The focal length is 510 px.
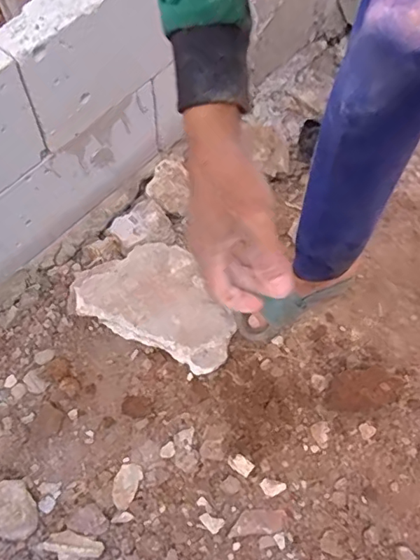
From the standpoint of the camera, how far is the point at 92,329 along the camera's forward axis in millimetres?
1027

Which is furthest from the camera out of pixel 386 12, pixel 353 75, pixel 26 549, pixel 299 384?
pixel 299 384

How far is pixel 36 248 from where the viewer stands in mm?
1045

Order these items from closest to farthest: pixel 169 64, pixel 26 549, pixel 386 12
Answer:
pixel 386 12 → pixel 26 549 → pixel 169 64

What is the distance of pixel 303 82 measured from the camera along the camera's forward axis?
1464 mm

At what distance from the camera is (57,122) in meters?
0.904

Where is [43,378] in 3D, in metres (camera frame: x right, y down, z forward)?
(-0.322, 0.191, 0.956)

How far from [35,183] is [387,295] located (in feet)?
2.338

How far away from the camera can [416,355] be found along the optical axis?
0.966 meters

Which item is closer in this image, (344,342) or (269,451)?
(269,451)

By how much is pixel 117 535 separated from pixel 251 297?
559 millimetres

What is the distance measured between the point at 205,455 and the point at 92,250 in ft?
1.607

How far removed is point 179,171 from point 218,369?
19.18 inches

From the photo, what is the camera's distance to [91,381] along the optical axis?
95.7 centimetres

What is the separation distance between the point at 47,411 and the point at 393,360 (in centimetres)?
64.4

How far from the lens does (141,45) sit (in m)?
0.977

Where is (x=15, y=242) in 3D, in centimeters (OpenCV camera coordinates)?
(-38.1, -7.2, 97.7)

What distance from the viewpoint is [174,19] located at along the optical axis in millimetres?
363

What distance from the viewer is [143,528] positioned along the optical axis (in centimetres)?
79.8

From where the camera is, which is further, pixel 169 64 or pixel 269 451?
pixel 169 64

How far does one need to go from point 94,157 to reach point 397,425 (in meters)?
0.752

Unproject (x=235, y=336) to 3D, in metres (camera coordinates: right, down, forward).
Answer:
(0.046, 0.112, 1.004)

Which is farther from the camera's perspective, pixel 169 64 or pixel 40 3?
pixel 169 64
